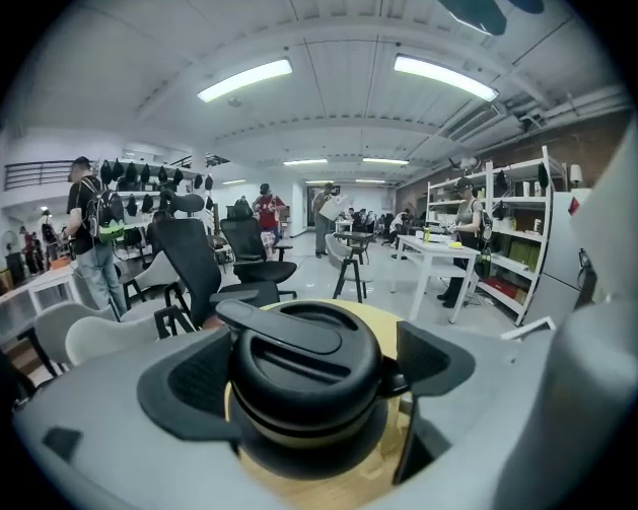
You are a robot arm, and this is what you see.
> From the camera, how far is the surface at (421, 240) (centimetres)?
The surface at (421, 240) sits about 144.6 cm away.
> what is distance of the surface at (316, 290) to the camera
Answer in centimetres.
Its depth is about 213.1 cm.
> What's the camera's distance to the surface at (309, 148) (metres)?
Roughly 3.819 m.
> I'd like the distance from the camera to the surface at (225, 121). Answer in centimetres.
Approximately 210.4 cm.
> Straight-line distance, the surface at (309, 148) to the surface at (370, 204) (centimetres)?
Around 283.6 cm.
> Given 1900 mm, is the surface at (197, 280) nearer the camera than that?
yes
